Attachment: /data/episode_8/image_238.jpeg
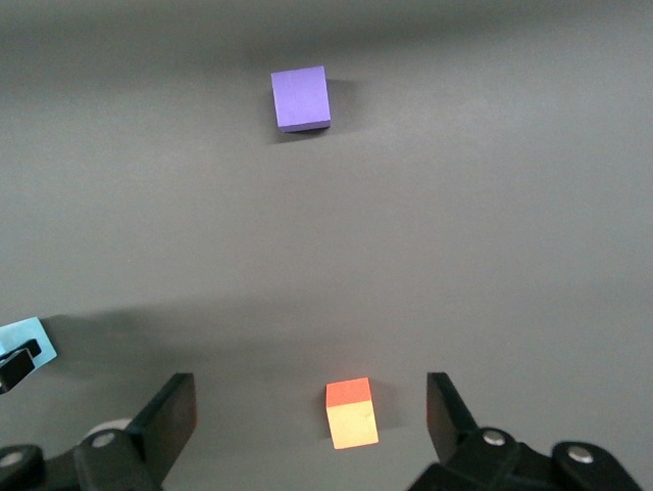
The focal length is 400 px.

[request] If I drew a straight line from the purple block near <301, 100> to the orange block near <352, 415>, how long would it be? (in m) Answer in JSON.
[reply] {"estimate_m": 0.399}
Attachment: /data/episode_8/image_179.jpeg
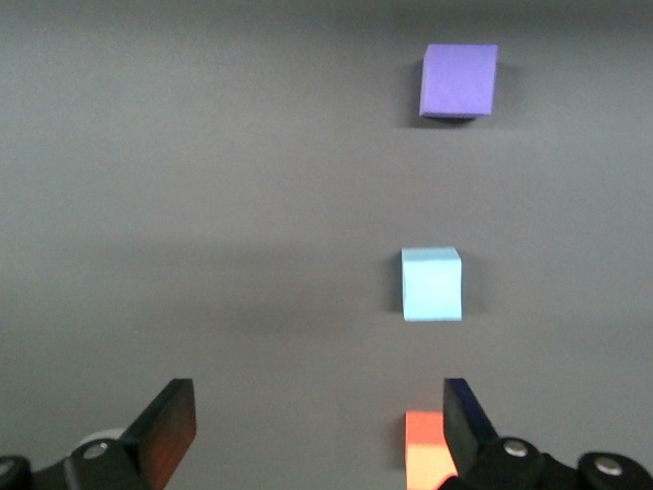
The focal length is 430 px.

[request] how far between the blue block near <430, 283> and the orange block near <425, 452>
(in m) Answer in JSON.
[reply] {"estimate_m": 0.200}
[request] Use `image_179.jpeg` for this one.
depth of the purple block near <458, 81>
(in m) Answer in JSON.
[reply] {"estimate_m": 0.389}
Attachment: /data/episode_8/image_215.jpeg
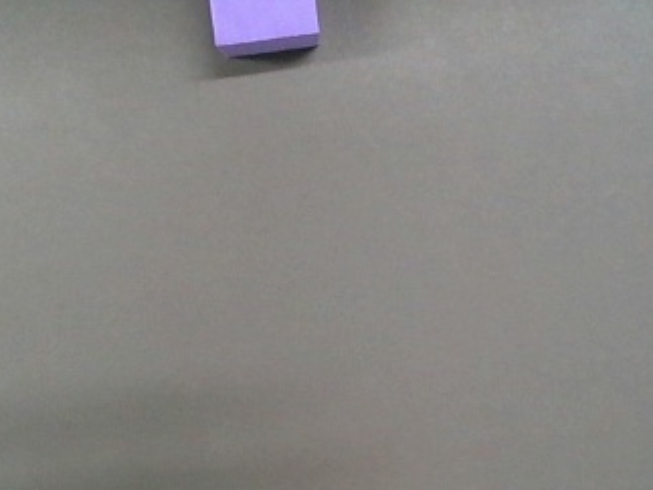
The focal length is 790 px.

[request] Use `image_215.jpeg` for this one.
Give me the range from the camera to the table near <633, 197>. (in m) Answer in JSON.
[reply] {"estimate_m": 0.535}
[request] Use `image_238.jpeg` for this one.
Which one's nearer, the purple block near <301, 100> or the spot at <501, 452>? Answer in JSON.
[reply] {"estimate": "spot at <501, 452>"}
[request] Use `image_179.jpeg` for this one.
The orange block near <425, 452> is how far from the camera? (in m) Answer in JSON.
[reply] {"estimate_m": 0.473}
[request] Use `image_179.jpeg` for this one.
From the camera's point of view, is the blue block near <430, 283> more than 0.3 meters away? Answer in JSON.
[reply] {"estimate": true}
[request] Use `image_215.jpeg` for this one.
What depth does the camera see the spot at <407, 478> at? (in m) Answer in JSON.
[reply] {"estimate_m": 0.557}
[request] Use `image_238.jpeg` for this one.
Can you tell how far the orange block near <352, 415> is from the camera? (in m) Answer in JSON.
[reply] {"estimate_m": 0.517}
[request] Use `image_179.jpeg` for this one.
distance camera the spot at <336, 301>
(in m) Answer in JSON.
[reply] {"estimate_m": 0.512}
